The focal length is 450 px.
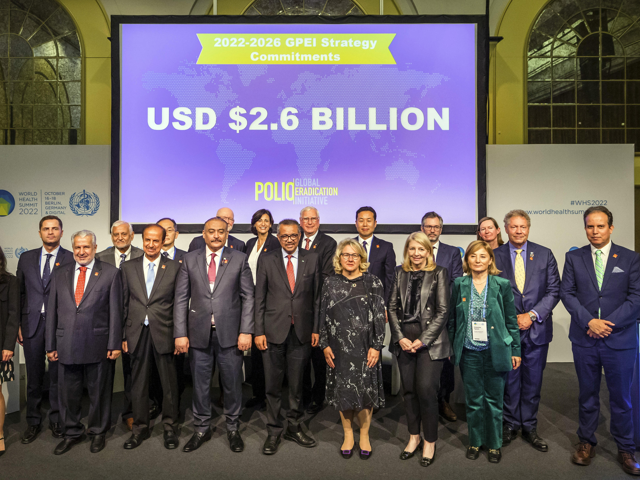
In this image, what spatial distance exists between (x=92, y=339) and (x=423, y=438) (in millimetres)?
2444

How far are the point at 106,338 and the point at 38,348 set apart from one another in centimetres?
70

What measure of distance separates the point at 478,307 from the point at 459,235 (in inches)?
98.0

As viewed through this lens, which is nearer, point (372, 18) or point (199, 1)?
point (372, 18)

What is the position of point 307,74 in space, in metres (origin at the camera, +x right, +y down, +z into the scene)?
(-0.15, -1.90, 5.19)

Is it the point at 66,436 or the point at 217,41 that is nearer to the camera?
the point at 66,436

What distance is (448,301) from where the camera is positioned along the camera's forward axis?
2.97 metres

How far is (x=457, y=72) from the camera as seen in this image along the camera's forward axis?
5.20 metres

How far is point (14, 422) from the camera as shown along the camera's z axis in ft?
11.8

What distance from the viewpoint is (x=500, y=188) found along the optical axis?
5.61 m

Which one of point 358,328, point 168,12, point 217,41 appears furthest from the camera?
point 168,12

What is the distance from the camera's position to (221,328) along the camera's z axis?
316 cm

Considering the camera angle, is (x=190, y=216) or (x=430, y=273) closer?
(x=430, y=273)

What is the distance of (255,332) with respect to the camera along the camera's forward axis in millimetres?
3237

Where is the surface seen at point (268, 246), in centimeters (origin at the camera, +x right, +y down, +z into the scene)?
(-47, 6, 407)

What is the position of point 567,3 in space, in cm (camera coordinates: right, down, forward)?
(378, -360, 699)

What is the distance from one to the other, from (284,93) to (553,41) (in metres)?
4.56

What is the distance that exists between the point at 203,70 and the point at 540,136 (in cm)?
505

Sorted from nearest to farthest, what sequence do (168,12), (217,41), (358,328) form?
(358,328) → (217,41) → (168,12)

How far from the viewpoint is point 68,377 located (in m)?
3.11

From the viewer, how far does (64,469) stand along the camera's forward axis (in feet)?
9.33

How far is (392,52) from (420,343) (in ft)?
11.9

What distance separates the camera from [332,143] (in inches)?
204
